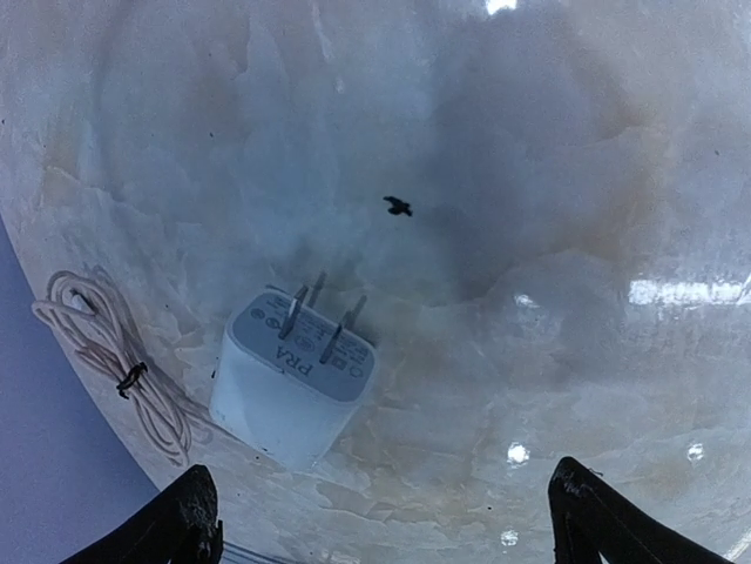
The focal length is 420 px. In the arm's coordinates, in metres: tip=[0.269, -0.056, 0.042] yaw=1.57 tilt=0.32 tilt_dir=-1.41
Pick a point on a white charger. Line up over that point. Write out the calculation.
White charger: at (296, 370)
Going straight down, the gripper lands at: (416, 391)
Error right in the image ≈ -0.026 m
Error up in the image ≈ 0.022 m
Image right, in the arm's axes = (cos(yaw), sin(yaw)) = (cos(1.57), sin(1.57)) = (0.001, 1.000)
Image up, in the arm's axes = (-sin(yaw), cos(yaw)) = (-1.000, 0.001)
Move = error right × image right + error up × image up = -0.026 × (0.001, 1.000) + 0.022 × (-1.000, 0.001) = (-0.022, -0.026) m
New position = tip + move = (0.269, -0.056) + (-0.022, -0.026) = (0.247, -0.082) m
Length of the move = √((-0.022)² + (-0.026)²) = 0.034 m
Lined up already (within 0.02 m)? 0.034 ≥ 0.02, so no
